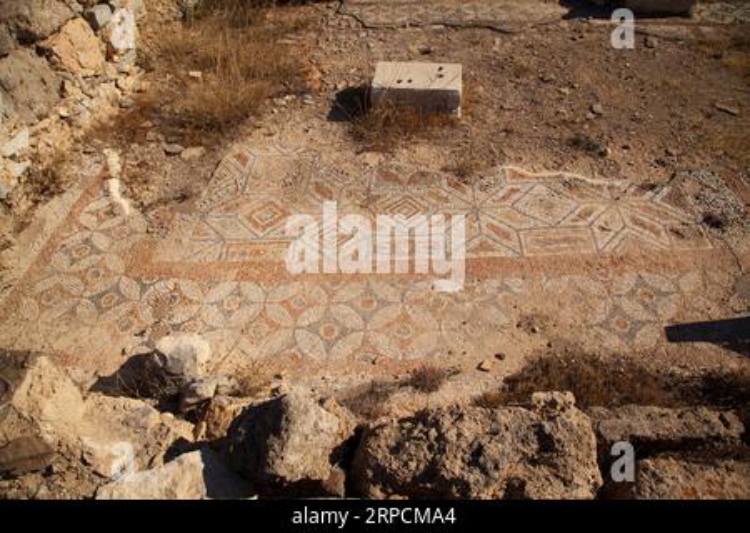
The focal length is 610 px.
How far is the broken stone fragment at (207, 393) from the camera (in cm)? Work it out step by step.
Opposite edges: (178, 405), (233, 379)
True size ≈ 30.8 cm
Apparent size = √((233 − 178)² + (405 − 379)²) = 61 px
Depth = focal length × true size ÷ apparent size = 610 × 30.8 ÷ 61 = 308.0 cm
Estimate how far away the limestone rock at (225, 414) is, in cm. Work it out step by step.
Opposite edges: (195, 439), (251, 400)
True size ≈ 31.4 cm
Apparent size = √((251 − 195)² + (439 − 400)²) = 68 px
Depth = focal length × true size ÷ apparent size = 610 × 31.4 ÷ 68 = 281.7 cm
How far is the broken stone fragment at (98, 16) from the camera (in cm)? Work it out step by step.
Opposite edges: (89, 23), (110, 7)
True size ≈ 22.1 cm
Apparent size = √((110 − 89)² + (23 − 7)²) = 26 px
Depth = focal length × true size ÷ apparent size = 610 × 22.1 ÷ 26 = 518.5 cm
